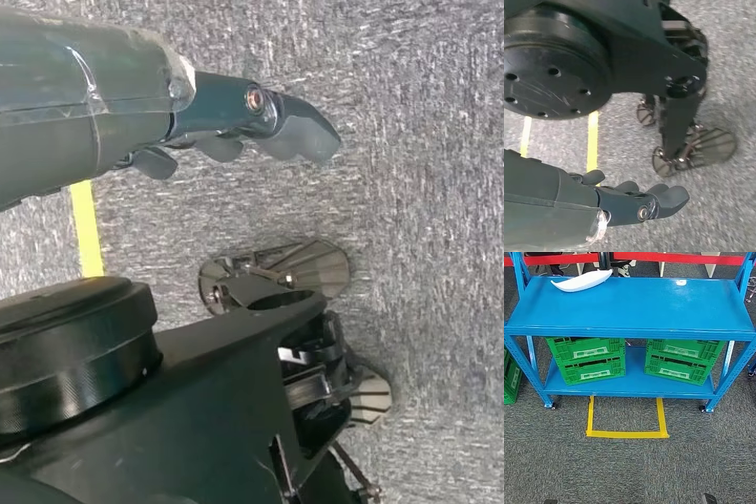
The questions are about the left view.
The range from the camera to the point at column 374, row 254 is four hundred eighty-two millimetres.
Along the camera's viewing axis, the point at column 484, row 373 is four hundred sixty millimetres out.
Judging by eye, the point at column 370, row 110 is four hundred seventy-two millimetres from the camera.
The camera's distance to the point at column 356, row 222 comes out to four hundred eighty-five millimetres.
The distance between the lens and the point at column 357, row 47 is four hundred seventy millimetres.
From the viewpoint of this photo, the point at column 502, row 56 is four hundred thirty-two millimetres away.
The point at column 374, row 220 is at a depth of four hundred seventy-nine millimetres.
